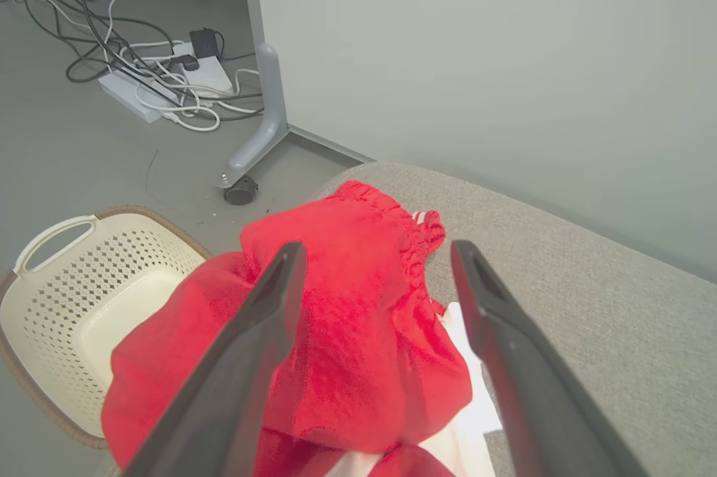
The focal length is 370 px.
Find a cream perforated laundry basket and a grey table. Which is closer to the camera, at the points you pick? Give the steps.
Cream perforated laundry basket: at (44, 291), depth ~ 49.5 cm
Grey table: at (656, 358), depth ~ 24.9 cm
Depths: 24.9 < 49.5
Closer to the camera: grey table
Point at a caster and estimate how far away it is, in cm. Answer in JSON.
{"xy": [242, 187], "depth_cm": 74.7}
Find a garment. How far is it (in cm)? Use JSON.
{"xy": [358, 328], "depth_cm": 14.5}
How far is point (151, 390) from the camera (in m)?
0.18
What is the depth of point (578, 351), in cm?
24.5
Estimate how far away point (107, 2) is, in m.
1.12
